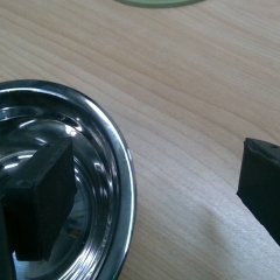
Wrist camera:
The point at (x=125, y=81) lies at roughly 19 centimeters from the camera.
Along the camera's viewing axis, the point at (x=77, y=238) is 14 centimeters out.
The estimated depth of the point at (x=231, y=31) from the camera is 20 centimeters.
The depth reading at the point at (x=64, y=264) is 13 centimeters.
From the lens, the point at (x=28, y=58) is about 22 centimeters away.
